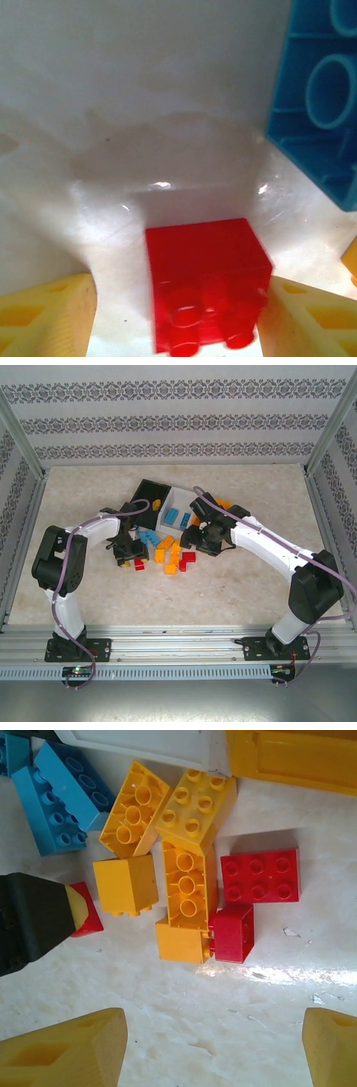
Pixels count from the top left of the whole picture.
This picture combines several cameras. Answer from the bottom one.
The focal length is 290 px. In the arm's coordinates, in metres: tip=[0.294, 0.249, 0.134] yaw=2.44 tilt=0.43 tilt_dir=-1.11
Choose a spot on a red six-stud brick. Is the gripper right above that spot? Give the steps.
Red six-stud brick: pixel (261, 875)
Where the gripper would land: (283, 916)
Offset right in the picture ≈ -0.012 m
Offset up in the picture ≈ 0.031 m
Picture right, in the arm's axes = (cos(yaw), sin(yaw)) = (cos(2.44), sin(2.44)) = (-0.764, 0.645)
Picture up, in the arm's axes = (-sin(yaw), cos(yaw)) = (-0.645, -0.764)
Move = offset right · picture right + offset up · picture up = -0.012 · (-0.764, 0.645) + 0.031 · (-0.645, -0.764) = (-0.011, -0.031) m
Target = tip + move = (0.294, 0.249) + (-0.011, -0.031) = (0.283, 0.218) m
Length of the move = √((-0.011)² + (-0.031)²) = 0.033 m
Lined up (within 0.02 m)? 0.033 ≥ 0.02, so no
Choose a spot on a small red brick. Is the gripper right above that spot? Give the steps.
Small red brick: pixel (233, 933)
Where the gripper would land: (283, 916)
Offset right in the picture ≈ -0.026 m
Offset up in the picture ≈ -0.006 m
Picture right, in the arm's axes = (cos(yaw), sin(yaw)) = (cos(2.44), sin(2.44)) = (-0.764, 0.645)
Picture up, in the arm's axes = (-sin(yaw), cos(yaw)) = (-0.645, -0.764)
Move = offset right · picture right + offset up · picture up = -0.026 · (-0.764, 0.645) + (-0.006) · (-0.645, -0.764) = (0.024, -0.012) m
Target = tip + move = (0.294, 0.249) + (0.024, -0.012) = (0.318, 0.237) m
Length of the move = √(0.024² + (-0.012)²) = 0.027 m
Lined up (within 0.02 m)? 0.027 ≥ 0.02, so no
